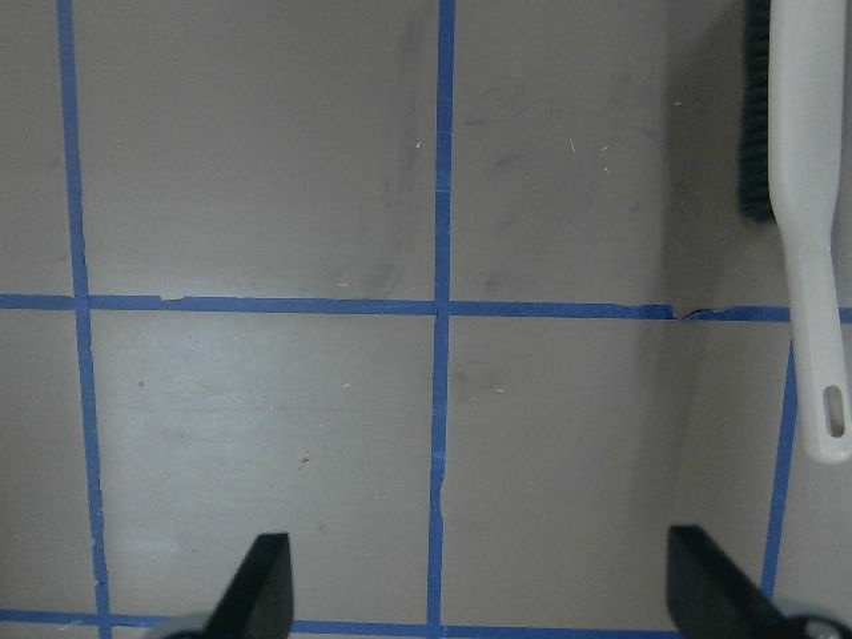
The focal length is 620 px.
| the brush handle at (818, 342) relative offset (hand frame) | right by 19.9 centimeters, up by 2.8 centimeters, forward by 18.2 centimeters |
